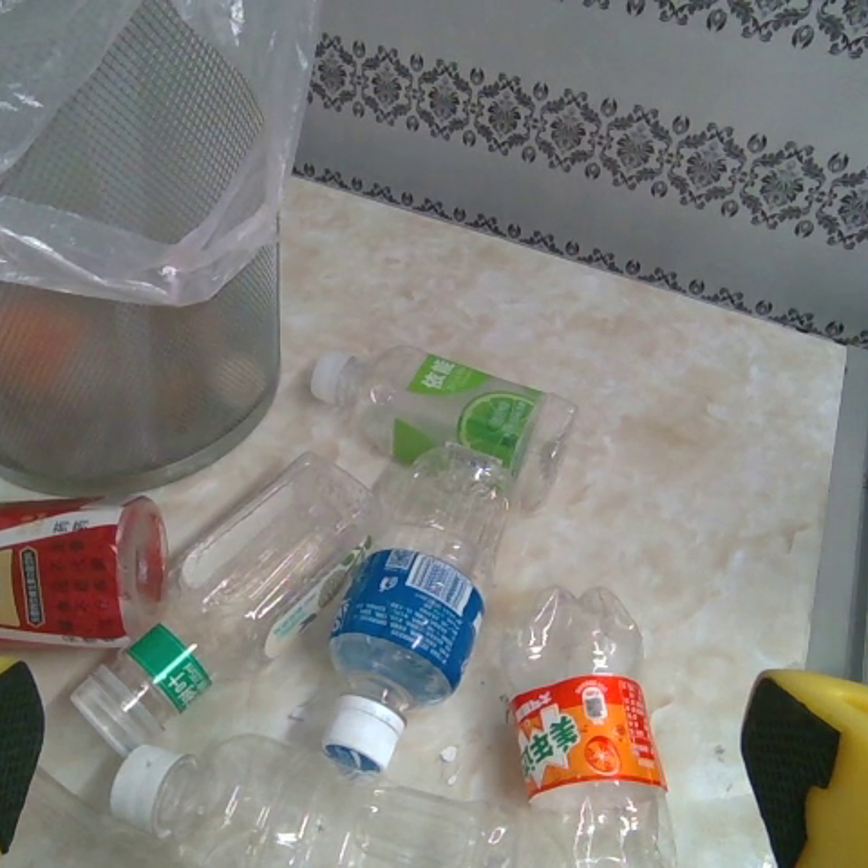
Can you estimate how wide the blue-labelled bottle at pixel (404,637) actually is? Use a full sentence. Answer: For the blue-labelled bottle at pixel (404,637), the width is 62mm.
